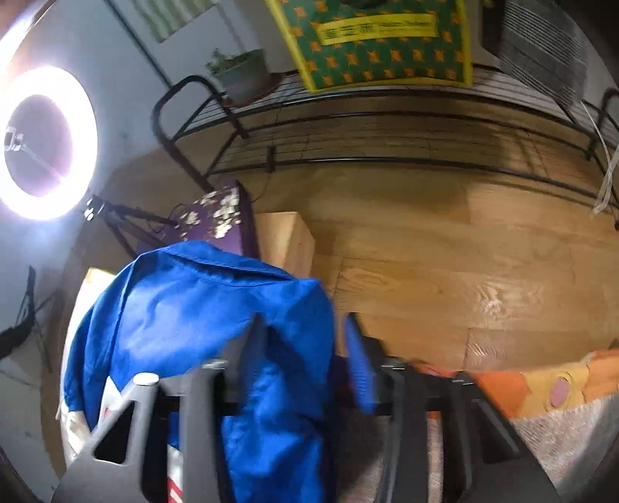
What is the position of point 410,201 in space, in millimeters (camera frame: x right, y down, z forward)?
(243, -128, 511)

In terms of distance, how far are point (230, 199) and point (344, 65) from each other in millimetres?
352

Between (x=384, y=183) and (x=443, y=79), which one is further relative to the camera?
(x=384, y=183)

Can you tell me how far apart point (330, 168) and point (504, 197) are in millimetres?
485

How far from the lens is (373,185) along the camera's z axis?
564mm

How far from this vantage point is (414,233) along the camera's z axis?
0.477 meters

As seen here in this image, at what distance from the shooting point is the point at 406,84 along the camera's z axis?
1.152 ft

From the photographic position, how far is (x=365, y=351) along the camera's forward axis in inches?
3.47

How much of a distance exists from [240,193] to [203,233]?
0.107 metres

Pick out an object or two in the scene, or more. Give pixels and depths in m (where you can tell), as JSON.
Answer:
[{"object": "wire rack", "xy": [348, 127]}, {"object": "blue collar", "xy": [222, 262]}, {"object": "potted plant", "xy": [241, 73], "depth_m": 0.475}]

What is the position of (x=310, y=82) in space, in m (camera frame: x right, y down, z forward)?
(0.008, -0.368, 0.406)

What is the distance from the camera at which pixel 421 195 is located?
507 millimetres

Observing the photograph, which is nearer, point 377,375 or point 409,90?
point 377,375

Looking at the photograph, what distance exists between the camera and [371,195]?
1.817ft

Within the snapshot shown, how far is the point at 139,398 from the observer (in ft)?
0.177

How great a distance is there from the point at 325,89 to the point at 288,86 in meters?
0.180

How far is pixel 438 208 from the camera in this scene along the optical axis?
1.573ft

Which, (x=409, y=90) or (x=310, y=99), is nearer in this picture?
(x=409, y=90)
